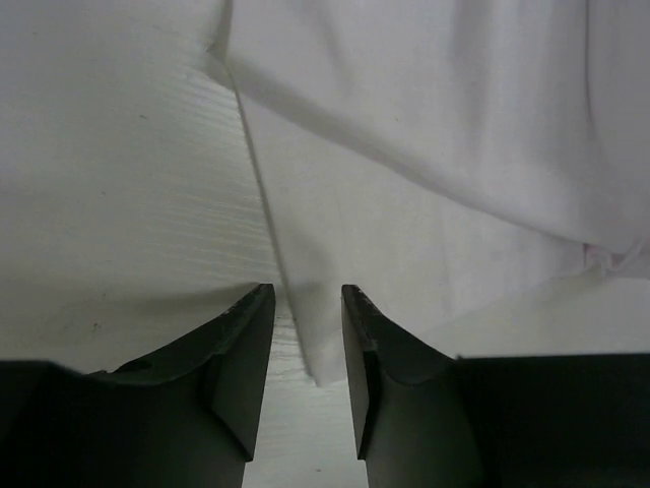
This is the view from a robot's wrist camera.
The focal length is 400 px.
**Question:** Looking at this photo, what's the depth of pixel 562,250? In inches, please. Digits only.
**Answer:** 9

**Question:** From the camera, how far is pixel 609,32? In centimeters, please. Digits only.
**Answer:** 20

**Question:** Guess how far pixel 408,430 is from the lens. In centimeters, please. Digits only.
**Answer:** 5

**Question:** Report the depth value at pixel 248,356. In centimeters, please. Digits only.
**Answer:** 11

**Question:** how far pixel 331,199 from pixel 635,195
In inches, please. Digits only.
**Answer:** 8

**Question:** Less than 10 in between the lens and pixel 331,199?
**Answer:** yes

